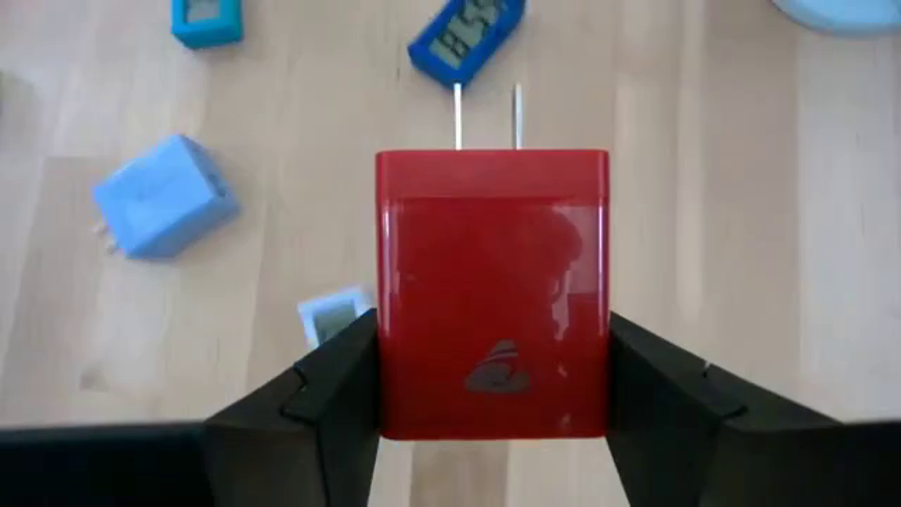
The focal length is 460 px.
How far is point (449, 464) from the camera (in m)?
0.23
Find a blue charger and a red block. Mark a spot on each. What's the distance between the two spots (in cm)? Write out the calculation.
Blue charger: at (164, 199), depth ≈ 23.2 cm
Red block: at (496, 316), depth ≈ 8.4 cm
Difference across the image ≈ 15.9 cm
Depth difference = 23.2 - 8.4 = 14.8 cm
Distance = √(difference across the image² + depth difference²) = √(15.9² + 14.8²) = 21.7 cm
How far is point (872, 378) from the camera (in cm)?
22.2
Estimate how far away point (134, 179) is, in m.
0.23
